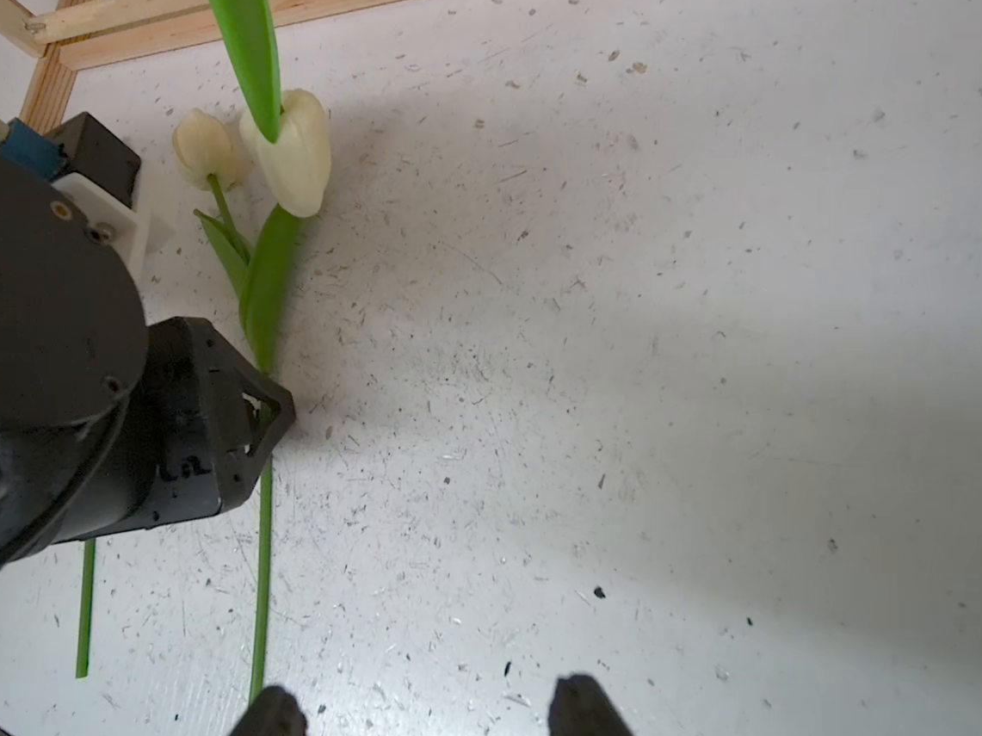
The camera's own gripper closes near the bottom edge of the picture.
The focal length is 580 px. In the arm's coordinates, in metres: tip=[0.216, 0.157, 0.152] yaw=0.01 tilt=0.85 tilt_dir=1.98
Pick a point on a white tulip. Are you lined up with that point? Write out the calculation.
White tulip: pixel (204, 148)
Spot straight below the gripper: (571, 641)
Offset right in the image ≈ -0.193 m
Offset up in the image ≈ 0.249 m
Image right, in the arm's axes = (cos(yaw), sin(yaw)) = (cos(0.01), sin(0.01)) = (1.000, 0.010)
Image up, in the arm's axes = (-sin(yaw), cos(yaw)) = (-0.010, 1.000)
Move = offset right · image right + offset up · image up = -0.193 · (1.000, 0.010) + 0.249 · (-0.010, 1.000) = (-0.195, 0.247) m
Target = tip + move = (0.216, 0.157) + (-0.195, 0.247) = (0.021, 0.404) m
Distance to move = √((-0.195)² + 0.247²) = 0.315 m
Lined up (within 0.02 m)? 0.315 ≥ 0.02, so no
